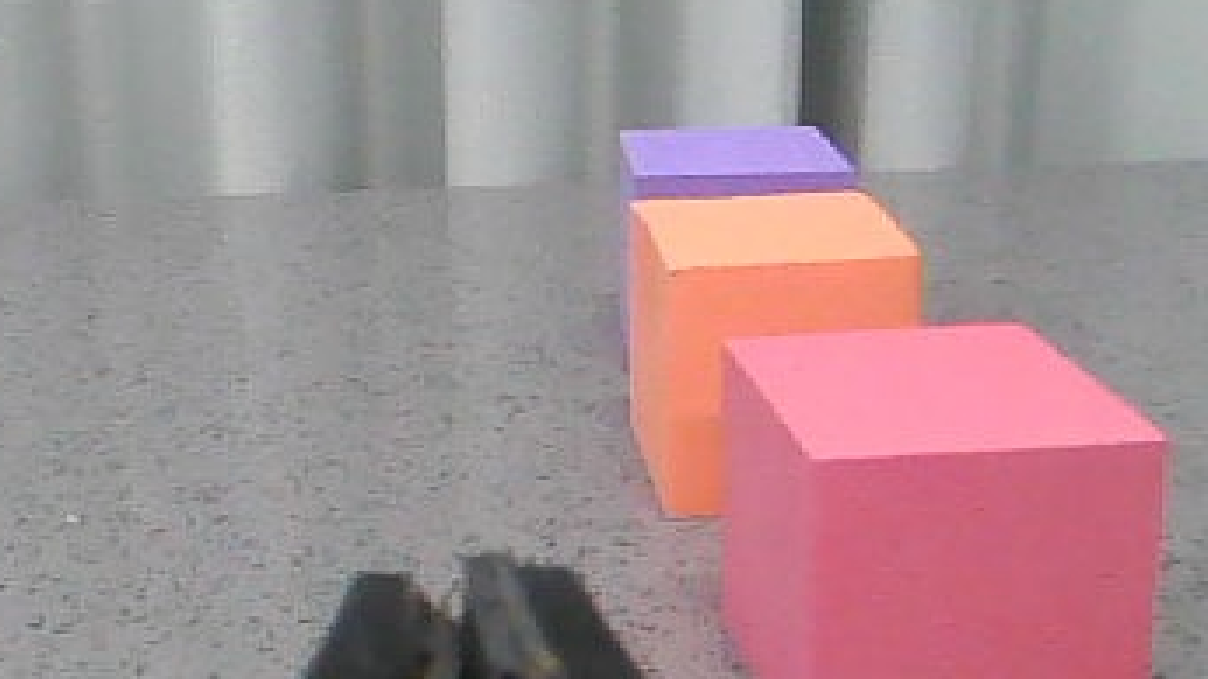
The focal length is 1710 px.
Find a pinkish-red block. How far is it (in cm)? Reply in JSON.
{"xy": [947, 502], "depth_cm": 28.2}
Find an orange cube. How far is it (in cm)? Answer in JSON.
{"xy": [726, 267], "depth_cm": 38.2}
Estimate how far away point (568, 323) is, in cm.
53.9
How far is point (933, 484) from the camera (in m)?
0.281
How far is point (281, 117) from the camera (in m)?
0.712
